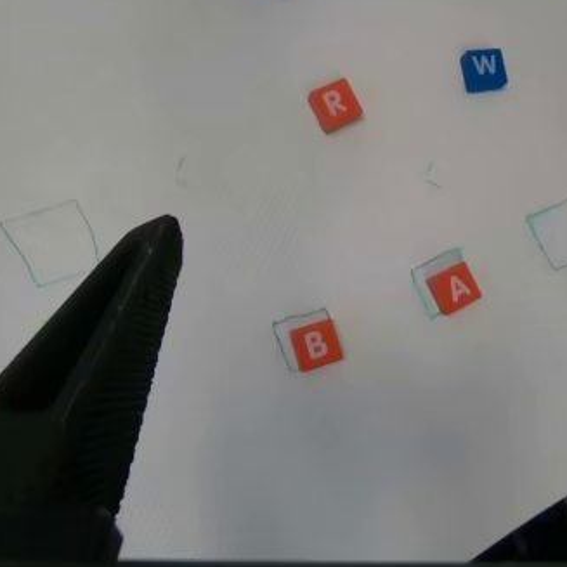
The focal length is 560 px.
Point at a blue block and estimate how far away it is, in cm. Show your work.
Position in the image: (482, 61)
Endpoints: (463, 73), (506, 66)
Size in the image = √((506 − 463)² + (73 − 66)²) = 44 px
Actual size ≈ 3.5 cm
Depth = focal length × actual size / size in the image = 560 × 3.5 / 44 = 44.5 cm
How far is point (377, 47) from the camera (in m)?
0.44
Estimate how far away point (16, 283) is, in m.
0.36
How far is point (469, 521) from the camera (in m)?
0.40
